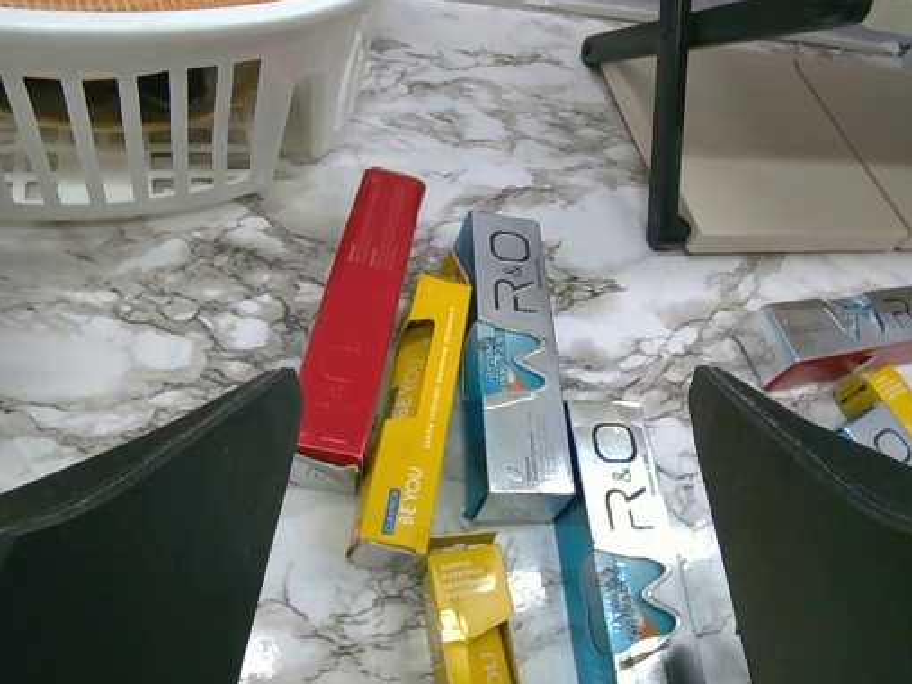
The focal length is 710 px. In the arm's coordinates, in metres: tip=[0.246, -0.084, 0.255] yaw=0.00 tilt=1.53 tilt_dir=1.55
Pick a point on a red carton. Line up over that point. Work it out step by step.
Red carton: pixel (342, 373)
Where the gripper would land: (354, 627)
Offset right in the picture ≈ -0.026 m
Offset up in the picture ≈ 0.107 m
Picture right, in the arm's axes = (cos(yaw), sin(yaw)) = (cos(0.00), sin(0.00)) = (1.000, 0.000)
Picture up, in the arm's axes = (-sin(yaw), cos(yaw)) = (0.000, 1.000)
Move = offset right × picture right + offset up × picture up = -0.026 × (1.000, 0.000) + 0.107 × (0.000, 1.000) = (-0.026, 0.107) m
Goal = tip + move = (0.246, -0.084) + (-0.026, 0.107) = (0.220, 0.023) m
Distance to move = √((-0.026)² + 0.107²) = 0.110 m
Lined up before the move (within 0.02 m)? 0.110 ≥ 0.02, so no
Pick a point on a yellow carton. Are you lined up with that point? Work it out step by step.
Yellow carton: pixel (398, 490)
Where the gripper would land: (354, 627)
Offset right in the picture ≈ 0.009 m
Offset up in the picture ≈ 0.055 m
Picture right, in the arm's axes = (cos(yaw), sin(yaw)) = (cos(0.00), sin(0.00)) = (1.000, 0.000)
Picture up, in the arm's axes = (-sin(yaw), cos(yaw)) = (0.000, 1.000)
Move = offset right × picture right + offset up × picture up = 0.009 × (1.000, 0.000) + 0.055 × (0.000, 1.000) = (0.009, 0.055) m
Goal = tip + move = (0.246, -0.084) + (0.009, 0.055) = (0.255, -0.029) m
Distance to move = √(0.009² + 0.055²) = 0.056 m
Lined up (within 0.02 m)? 0.056 ≥ 0.02, so no
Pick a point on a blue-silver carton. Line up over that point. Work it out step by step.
Blue-silver carton: pixel (518, 463)
Where the gripper would land: (354, 627)
Offset right in the picture ≈ 0.070 m
Offset up in the picture ≈ 0.076 m
Picture right, in the arm's axes = (cos(yaw), sin(yaw)) = (cos(0.00), sin(0.00)) = (1.000, 0.000)
Picture up, in the arm's axes = (-sin(yaw), cos(yaw)) = (0.000, 1.000)
Move = offset right × picture right + offset up × picture up = 0.070 × (1.000, 0.000) + 0.076 × (0.000, 1.000) = (0.070, 0.076) m
Goal = tip + move = (0.246, -0.084) + (0.070, 0.076) = (0.316, -0.008) m
Distance to move = √(0.070² + 0.076²) = 0.103 m
Lined up before the move (within 0.02 m)? 0.103 ≥ 0.02, so no
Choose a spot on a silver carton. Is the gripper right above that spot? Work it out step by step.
Silver carton: pixel (634, 639)
Where the gripper would land: (354, 627)
Offset right in the picture ≈ 0.127 m
Offset up in the picture ≈ -0.006 m
Picture right, in the arm's axes = (cos(yaw), sin(yaw)) = (cos(0.00), sin(0.00)) = (1.000, 0.000)
Picture up, in the arm's axes = (-sin(yaw), cos(yaw)) = (0.000, 1.000)
Move = offset right × picture right + offset up × picture up = 0.127 × (1.000, 0.000) + (-0.006) × (0.000, 1.000) = (0.127, -0.006) m
Goal = tip + move = (0.246, -0.084) + (0.127, -0.006) = (0.373, -0.090) m
Distance to move = √(0.127² + (-0.006)²) = 0.127 m
Lined up (within 0.02 m)? 0.127 ≥ 0.02, so no
